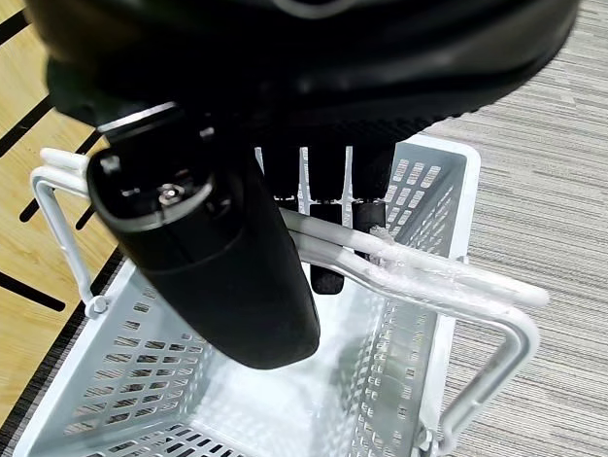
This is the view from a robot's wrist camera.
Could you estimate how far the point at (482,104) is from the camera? 6.1 cm.
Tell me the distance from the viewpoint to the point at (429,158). 31.4 cm.
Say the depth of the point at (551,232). 70.7 cm.
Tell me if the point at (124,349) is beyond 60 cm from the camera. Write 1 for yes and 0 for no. 0
